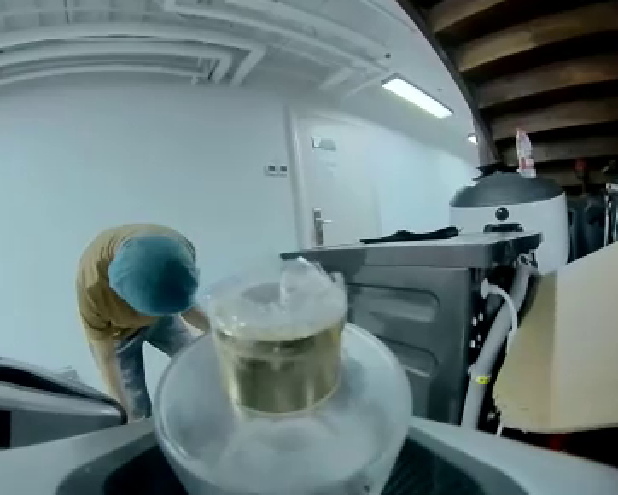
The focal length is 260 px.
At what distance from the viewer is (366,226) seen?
2.840 m

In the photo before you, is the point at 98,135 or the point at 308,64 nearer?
the point at 98,135

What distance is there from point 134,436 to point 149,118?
2133 millimetres

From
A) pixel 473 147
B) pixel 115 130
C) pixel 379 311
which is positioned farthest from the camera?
pixel 473 147

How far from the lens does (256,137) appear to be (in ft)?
6.933

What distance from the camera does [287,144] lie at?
7.514 ft

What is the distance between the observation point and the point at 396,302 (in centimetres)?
40.4

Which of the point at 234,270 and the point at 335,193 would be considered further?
the point at 335,193

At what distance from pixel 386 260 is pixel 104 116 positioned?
2036 millimetres

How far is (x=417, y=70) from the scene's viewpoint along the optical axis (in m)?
2.546

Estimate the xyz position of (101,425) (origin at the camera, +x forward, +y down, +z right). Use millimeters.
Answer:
(84, 85, -102)

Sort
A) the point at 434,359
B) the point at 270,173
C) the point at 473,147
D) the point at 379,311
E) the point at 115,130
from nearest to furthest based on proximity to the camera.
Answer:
the point at 434,359
the point at 379,311
the point at 115,130
the point at 270,173
the point at 473,147

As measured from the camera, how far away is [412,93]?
97.22 inches

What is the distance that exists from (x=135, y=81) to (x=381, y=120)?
2709mm

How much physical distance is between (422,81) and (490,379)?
3.450 metres

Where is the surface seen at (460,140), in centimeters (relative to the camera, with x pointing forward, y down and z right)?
(458.8, -211.4, 291.2)

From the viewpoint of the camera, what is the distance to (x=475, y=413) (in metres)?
0.298

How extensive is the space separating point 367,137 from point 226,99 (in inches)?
66.08

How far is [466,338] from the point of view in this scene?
315 millimetres

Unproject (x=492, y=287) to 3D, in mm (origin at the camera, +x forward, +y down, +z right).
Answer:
(325, 49, 261)

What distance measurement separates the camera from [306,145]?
241.9 centimetres

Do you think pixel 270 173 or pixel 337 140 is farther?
pixel 337 140

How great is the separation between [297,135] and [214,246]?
1304 mm
